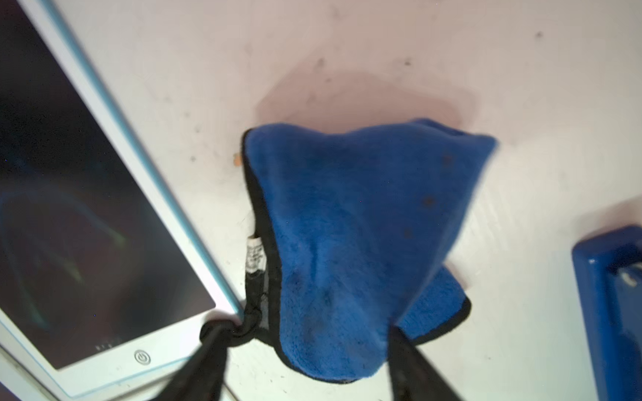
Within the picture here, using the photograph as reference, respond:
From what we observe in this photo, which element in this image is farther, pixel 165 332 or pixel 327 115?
pixel 165 332

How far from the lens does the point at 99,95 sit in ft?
0.438

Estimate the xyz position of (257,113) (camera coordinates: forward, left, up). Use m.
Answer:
(0.132, 0.034, 0.043)

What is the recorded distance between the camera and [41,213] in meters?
0.160

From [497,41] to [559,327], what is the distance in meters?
0.163

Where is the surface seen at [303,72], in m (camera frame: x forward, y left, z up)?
(0.124, 0.009, 0.060)

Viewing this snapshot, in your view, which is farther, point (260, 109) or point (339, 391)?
point (339, 391)

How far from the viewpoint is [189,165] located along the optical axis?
143 mm

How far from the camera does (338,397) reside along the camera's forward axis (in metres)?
0.192

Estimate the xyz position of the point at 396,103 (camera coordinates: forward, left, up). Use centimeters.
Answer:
(12.6, -3.8, 4.5)

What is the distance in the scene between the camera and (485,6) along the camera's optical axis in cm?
11.2

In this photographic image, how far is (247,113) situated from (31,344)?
263mm

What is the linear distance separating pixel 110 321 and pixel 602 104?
326 millimetres

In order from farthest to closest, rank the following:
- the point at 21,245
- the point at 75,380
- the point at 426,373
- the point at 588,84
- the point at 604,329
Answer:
1. the point at 75,380
2. the point at 21,245
3. the point at 604,329
4. the point at 588,84
5. the point at 426,373

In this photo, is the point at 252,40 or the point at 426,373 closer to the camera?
the point at 426,373

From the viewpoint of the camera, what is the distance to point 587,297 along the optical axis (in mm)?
141

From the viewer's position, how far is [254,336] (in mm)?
175

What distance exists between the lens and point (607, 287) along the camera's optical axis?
133mm

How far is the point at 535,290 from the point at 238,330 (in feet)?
0.630

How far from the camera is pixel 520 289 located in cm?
15.2

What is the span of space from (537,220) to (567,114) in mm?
52

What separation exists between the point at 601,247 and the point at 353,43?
0.524 feet

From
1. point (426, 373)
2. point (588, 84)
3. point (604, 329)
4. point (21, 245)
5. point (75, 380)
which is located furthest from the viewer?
point (75, 380)
